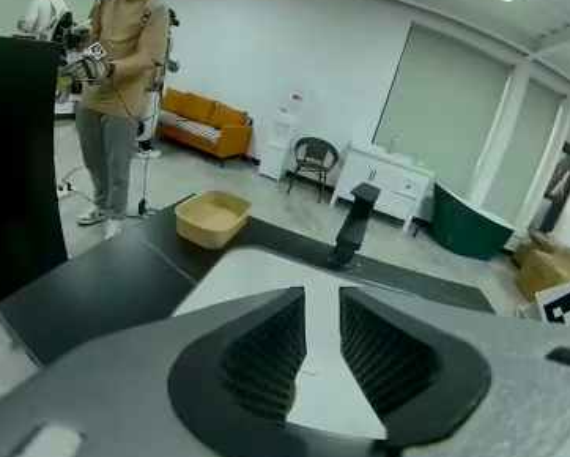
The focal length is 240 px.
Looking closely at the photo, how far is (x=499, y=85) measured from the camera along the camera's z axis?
201.3cm

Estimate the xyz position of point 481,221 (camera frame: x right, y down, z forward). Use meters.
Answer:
(2.182, 0.026, 2.161)

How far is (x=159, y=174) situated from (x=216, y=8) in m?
2.678

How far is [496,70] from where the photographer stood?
193.6 cm

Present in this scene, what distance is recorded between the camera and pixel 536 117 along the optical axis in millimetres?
1951

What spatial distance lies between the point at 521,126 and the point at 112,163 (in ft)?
14.529

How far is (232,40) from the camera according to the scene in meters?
2.752

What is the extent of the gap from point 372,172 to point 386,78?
4.382 feet

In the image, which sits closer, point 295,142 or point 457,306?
point 457,306

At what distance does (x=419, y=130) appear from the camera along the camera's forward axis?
2.634 metres

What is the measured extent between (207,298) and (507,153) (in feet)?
12.689

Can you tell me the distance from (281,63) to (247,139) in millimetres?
1165

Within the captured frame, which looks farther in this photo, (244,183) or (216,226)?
(244,183)

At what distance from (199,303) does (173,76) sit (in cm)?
414.4

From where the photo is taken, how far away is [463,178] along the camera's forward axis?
8.918 ft

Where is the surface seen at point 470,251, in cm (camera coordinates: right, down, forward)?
(220.8, 38.6, 241.5)

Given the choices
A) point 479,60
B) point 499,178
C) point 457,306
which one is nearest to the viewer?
point 457,306

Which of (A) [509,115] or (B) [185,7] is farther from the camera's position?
(B) [185,7]

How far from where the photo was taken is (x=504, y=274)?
2.212m

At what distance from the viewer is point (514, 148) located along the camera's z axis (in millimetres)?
2255

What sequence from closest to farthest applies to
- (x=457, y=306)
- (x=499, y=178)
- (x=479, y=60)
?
(x=457, y=306), (x=479, y=60), (x=499, y=178)

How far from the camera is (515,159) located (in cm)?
230.6

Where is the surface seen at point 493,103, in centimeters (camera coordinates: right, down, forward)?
(281.2, -157.2, 214.8)
